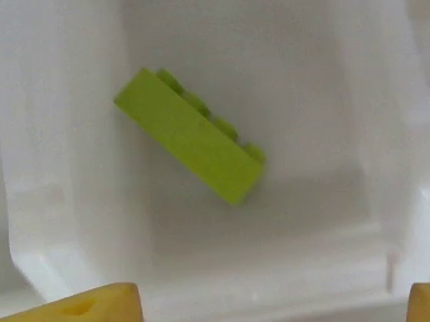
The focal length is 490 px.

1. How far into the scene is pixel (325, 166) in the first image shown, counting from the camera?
roughly 8.7 in
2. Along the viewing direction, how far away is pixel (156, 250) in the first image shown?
roughly 9.0 in
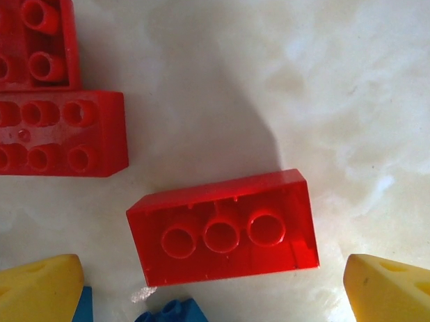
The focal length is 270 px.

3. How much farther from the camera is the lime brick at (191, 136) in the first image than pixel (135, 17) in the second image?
3.4 in
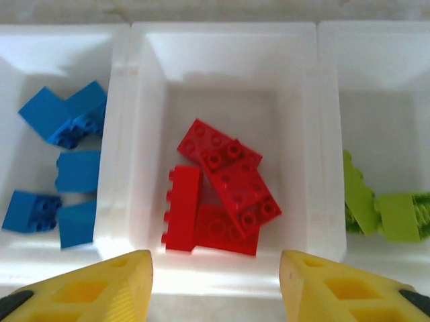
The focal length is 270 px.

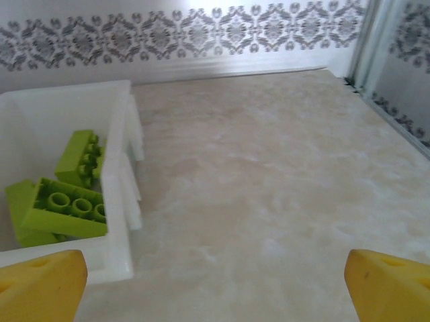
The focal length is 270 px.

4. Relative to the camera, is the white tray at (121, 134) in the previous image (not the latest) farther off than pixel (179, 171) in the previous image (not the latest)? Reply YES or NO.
NO
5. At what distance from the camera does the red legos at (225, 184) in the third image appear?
roughly 7.2 in
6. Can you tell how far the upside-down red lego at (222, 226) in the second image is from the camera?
roughly 3.9 in
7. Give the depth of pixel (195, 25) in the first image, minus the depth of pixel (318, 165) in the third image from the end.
5.0 in
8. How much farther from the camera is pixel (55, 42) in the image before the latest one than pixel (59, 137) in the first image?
1.0 in
